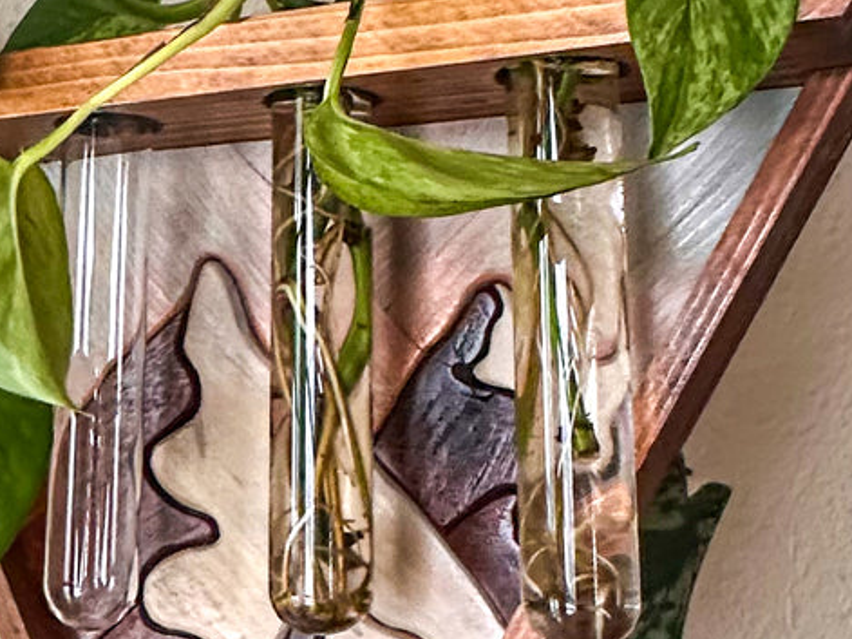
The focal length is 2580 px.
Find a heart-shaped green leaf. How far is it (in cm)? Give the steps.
Pixel: (429, 169)
Edge pixels: (310, 152), (628, 172)
Apparent size = √((628 − 310)² + (172 − 152)²) = 319 px
Real size ≈ 6.5 cm
Depth = focal length × real size / apparent size = 2580 × 6.5 / 319 = 52.6 cm
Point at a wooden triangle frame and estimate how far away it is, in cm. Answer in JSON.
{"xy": [406, 91], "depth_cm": 63.6}
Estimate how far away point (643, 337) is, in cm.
63.1
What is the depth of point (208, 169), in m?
0.695
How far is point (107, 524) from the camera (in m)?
0.678
